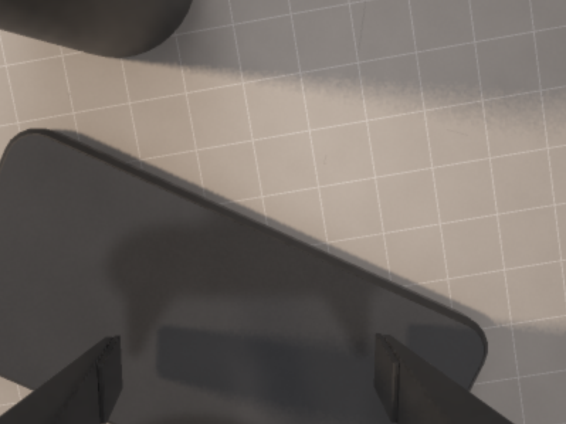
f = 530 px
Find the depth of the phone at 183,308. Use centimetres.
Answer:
15.0 cm
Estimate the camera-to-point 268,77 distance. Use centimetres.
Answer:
15.1 cm
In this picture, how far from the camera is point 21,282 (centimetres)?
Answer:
14.6 cm
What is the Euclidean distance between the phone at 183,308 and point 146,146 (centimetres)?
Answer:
4.8 cm
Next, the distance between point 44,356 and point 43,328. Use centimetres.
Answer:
0.8 cm
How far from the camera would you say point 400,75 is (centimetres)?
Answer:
15.4 cm
